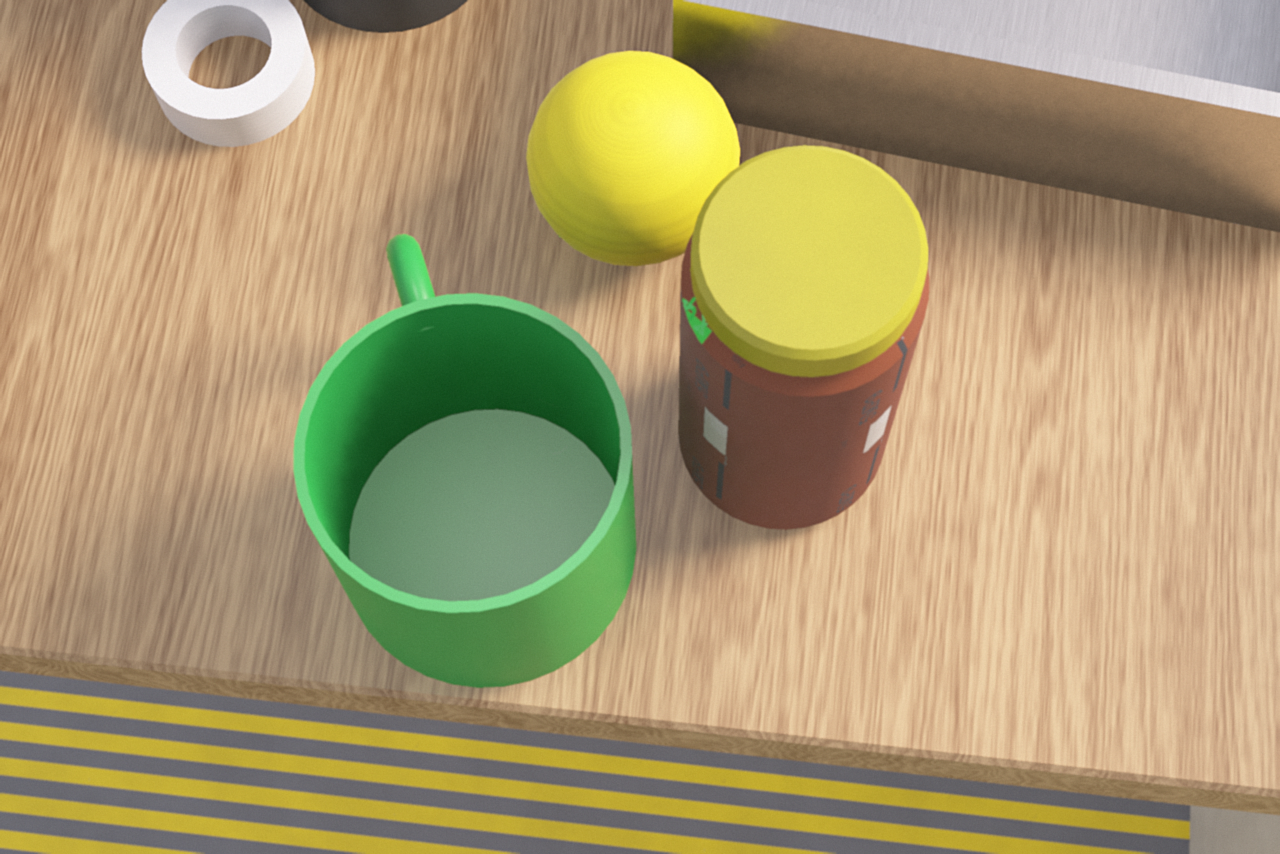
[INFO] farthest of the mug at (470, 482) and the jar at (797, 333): The mug
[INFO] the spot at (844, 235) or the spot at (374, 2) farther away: The spot at (374, 2)
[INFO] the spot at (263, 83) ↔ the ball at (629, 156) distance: 13.8 centimetres
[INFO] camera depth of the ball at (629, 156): 59.7 centimetres
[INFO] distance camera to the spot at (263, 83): 65.8 centimetres
